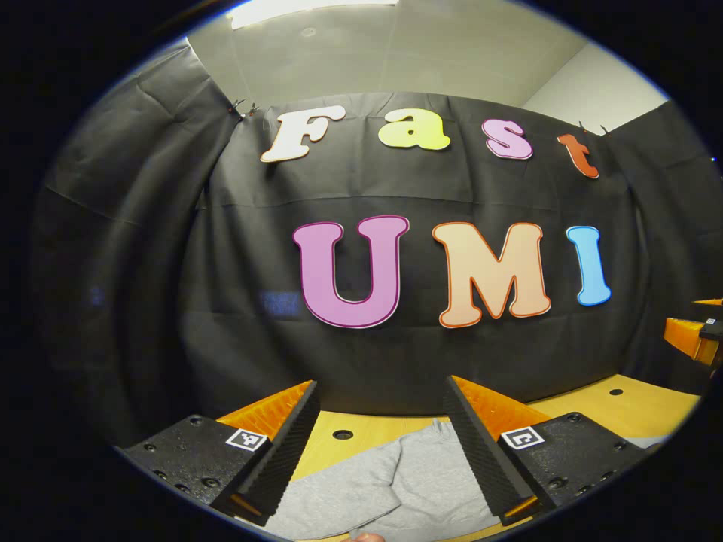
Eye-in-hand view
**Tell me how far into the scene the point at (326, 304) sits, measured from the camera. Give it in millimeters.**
631

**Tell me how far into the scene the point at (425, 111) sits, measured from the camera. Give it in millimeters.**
720

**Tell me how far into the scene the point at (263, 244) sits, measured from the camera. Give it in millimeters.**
686

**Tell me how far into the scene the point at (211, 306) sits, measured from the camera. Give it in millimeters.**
649

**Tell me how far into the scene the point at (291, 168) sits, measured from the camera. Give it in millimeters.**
730

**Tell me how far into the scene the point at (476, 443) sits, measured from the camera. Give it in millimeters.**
67

